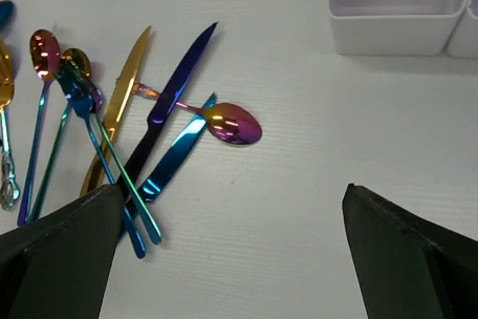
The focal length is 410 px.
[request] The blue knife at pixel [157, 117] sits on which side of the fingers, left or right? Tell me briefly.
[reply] Left.
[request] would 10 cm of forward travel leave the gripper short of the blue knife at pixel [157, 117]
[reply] yes
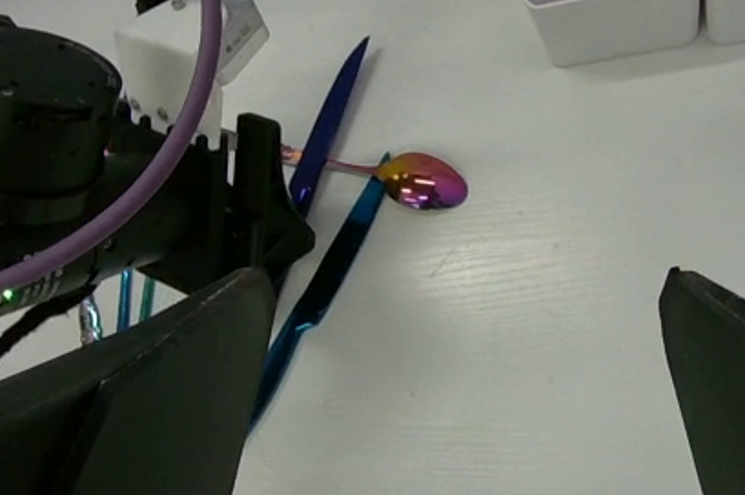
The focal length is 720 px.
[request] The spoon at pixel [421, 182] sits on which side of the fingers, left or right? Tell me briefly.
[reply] Left.
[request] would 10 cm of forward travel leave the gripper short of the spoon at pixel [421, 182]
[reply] yes
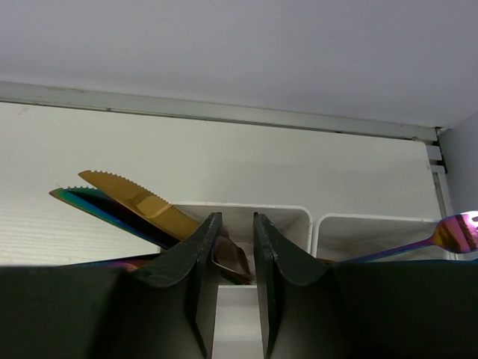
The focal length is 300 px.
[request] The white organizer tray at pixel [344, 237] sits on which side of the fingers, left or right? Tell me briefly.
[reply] Right.
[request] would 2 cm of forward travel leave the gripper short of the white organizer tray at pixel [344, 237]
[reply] yes
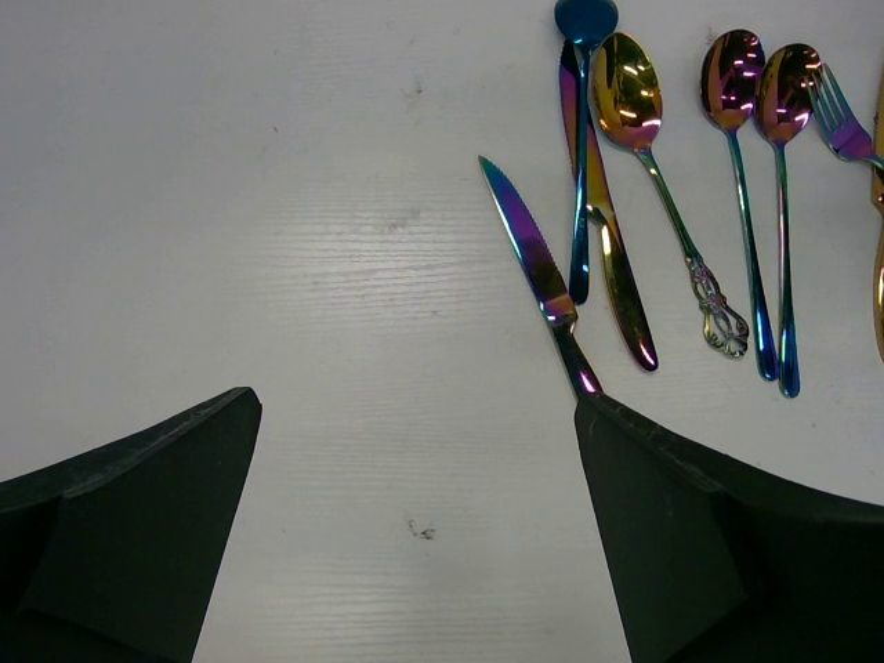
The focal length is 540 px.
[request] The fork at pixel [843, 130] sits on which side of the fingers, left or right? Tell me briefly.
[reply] Right.
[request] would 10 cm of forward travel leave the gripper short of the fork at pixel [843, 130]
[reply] yes
